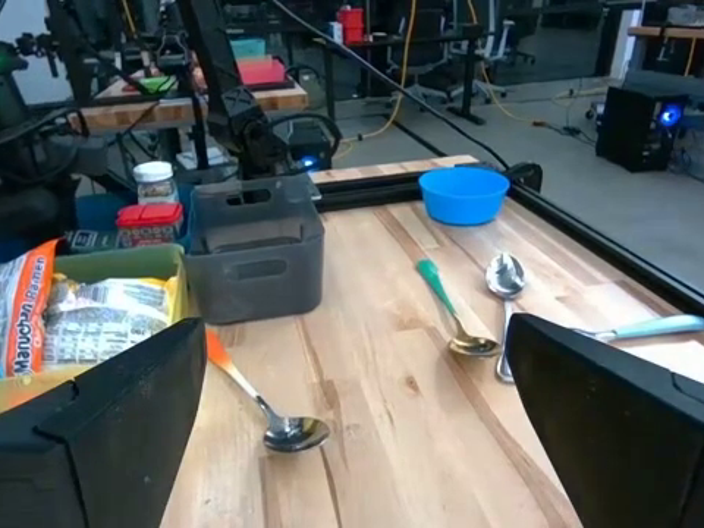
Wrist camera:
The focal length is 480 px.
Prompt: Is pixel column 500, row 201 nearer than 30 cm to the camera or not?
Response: No.

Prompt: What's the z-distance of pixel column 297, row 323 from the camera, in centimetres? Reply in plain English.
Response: The z-distance from the camera to pixel column 297, row 323 is 47 cm.

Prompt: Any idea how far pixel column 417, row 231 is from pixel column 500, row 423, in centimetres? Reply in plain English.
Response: Straight-line distance, pixel column 417, row 231 to pixel column 500, row 423: 33 cm.

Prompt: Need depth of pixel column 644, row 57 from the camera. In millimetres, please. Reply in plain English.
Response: From the viewpoint of this photo, pixel column 644, row 57 is 3388 mm away.

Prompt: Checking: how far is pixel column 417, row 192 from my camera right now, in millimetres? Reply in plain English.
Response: The camera is separated from pixel column 417, row 192 by 737 mm.

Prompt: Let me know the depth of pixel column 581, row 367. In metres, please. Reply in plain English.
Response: Relative to the camera, pixel column 581, row 367 sits at a depth of 0.09 m.

